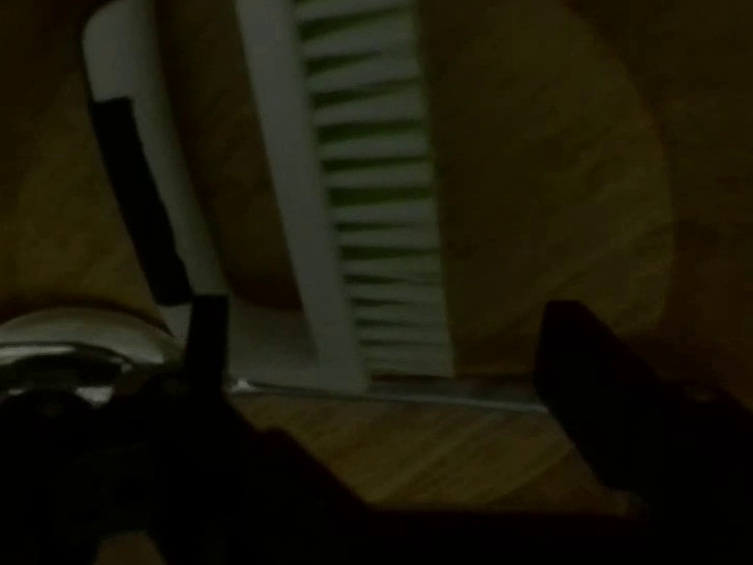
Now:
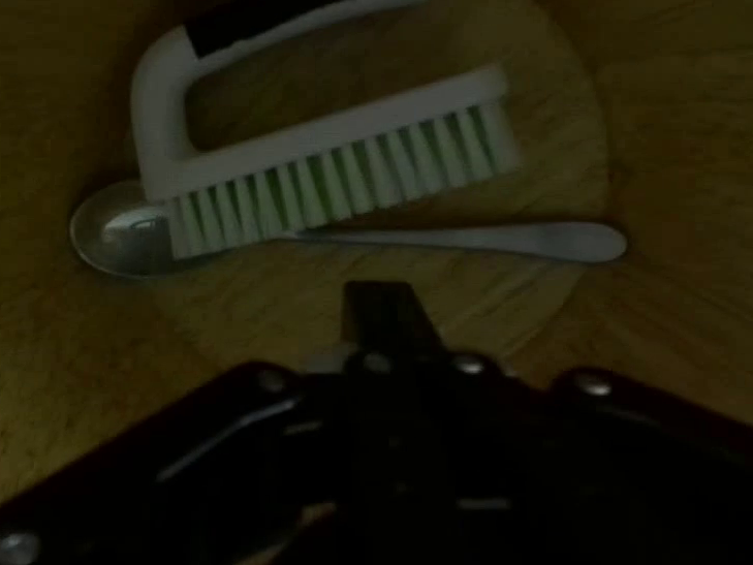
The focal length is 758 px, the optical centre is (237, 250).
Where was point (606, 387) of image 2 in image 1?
on the gripper
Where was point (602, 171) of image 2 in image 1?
[667, 239]
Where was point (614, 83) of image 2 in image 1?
[685, 120]
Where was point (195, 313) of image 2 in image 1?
hidden
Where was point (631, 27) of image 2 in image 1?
[717, 44]
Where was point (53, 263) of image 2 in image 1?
out of view
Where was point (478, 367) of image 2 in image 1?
on the gripper
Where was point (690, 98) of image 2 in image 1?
out of view
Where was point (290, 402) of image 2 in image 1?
on the gripper
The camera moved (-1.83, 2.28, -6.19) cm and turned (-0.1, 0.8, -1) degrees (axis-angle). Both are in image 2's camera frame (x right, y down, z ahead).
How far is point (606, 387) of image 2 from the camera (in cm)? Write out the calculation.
Match in image 1: it moves with the camera, so can't triangulate
Depth by eye: about 11.8 cm
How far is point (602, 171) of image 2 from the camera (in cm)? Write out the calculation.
Match in image 1: (667, 239)
Lens distortion: small
Corrected for the turn = (667, 239) rotated by (0.1, -0.8, 1) degrees = (653, 245)
Shift in y = 245 - 171 = 74 px
Pixels from centre = 245 - 250 = -5 px
Depth = (focal length * move down - pixels from centre * move ahead) / shift = (758 * 2.28 - (-5) * (-6.19)) / 74 = (1728.24 - 30.95) / 74 = 1697.29 / 74 = 22.9 cm
